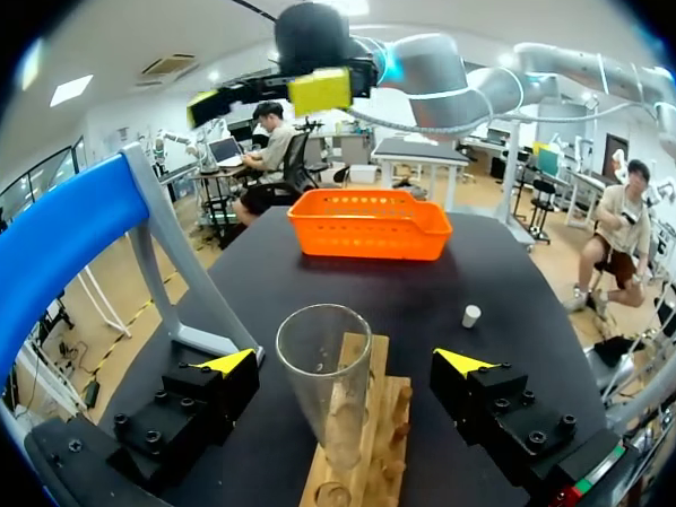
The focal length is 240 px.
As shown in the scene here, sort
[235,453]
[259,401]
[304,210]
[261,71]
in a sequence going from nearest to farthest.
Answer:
[235,453] < [259,401] < [304,210] < [261,71]

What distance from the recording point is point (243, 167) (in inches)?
67.85

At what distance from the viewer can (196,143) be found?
2078 mm

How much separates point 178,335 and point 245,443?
7.52 inches

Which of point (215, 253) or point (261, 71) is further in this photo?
point (261, 71)

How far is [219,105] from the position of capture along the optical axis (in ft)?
0.49

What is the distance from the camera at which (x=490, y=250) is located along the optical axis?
446 millimetres

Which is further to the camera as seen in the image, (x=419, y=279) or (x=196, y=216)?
(x=196, y=216)

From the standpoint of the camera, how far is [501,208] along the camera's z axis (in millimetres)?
1958

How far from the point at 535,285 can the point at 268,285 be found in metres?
0.49

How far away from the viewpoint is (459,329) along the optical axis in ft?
0.94

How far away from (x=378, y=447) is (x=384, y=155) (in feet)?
5.36

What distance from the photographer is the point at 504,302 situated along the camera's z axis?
1.036 feet

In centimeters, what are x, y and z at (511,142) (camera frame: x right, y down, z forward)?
(163.8, -108.6, 166.3)

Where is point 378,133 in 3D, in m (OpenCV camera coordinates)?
(0.811, -2.479, 4.462)

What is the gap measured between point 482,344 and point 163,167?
209.03 inches

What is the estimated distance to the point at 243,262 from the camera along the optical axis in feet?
1.51
